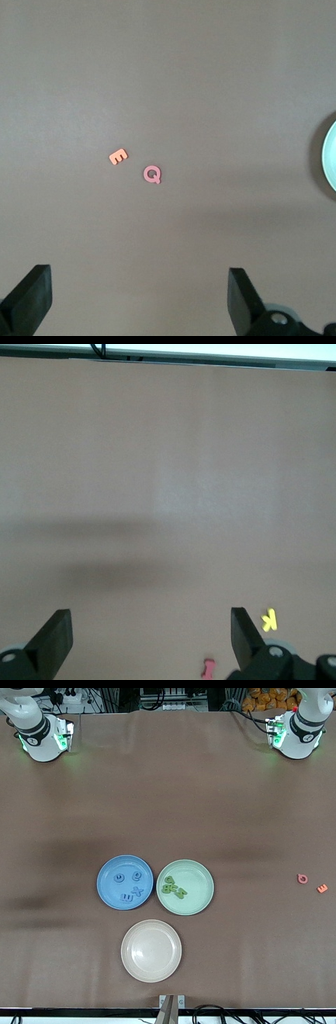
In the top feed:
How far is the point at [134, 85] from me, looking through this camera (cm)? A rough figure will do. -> 58 centimeters
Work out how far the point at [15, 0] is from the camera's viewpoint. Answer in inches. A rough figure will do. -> 22 inches
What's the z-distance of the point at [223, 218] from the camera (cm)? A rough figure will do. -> 60 centimeters
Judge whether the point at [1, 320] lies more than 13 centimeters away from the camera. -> no
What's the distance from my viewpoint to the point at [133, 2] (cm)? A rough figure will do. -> 57 centimeters
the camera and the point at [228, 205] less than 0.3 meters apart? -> no
